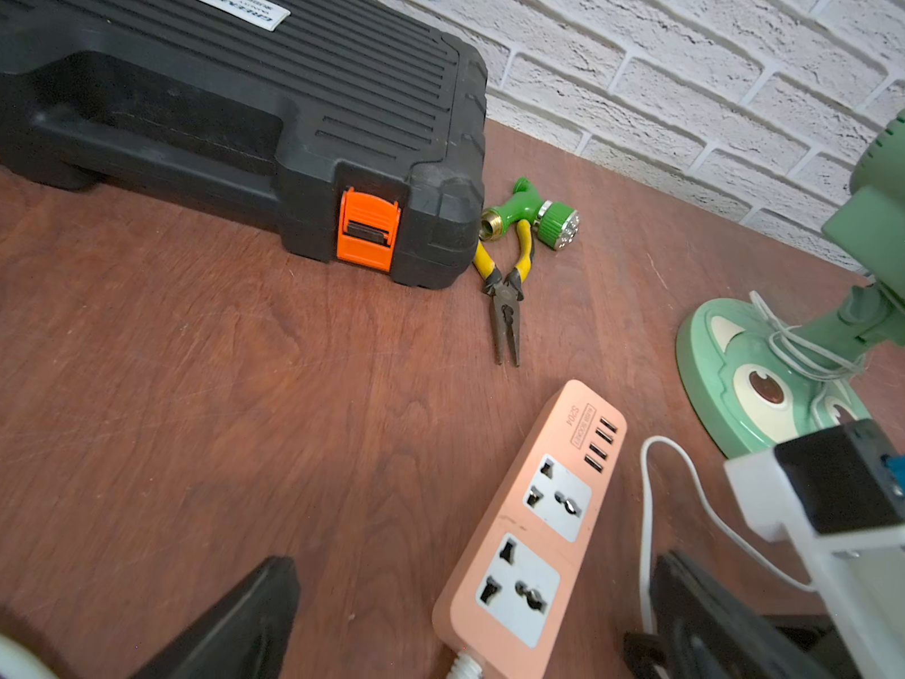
<question>Give the two-axis move, ignoring depth, that centers the gripper on the peach power strip seen at column 499, row 611. I need it in mm. Use a full sentence.</question>
<answer>To point right at the peach power strip seen at column 499, row 611, I need to shift 9 mm to the right and 85 mm down.</answer>
<question>Measured only along the gripper's pointing direction, how far away from the fingertips is the peach power strip seen at column 499, row 611? I need it in mm. Use a full sentence.</question>
<answer>The forward distance from the fingertips along the tool axis to the peach power strip seen at column 499, row 611 is 37 mm.</answer>
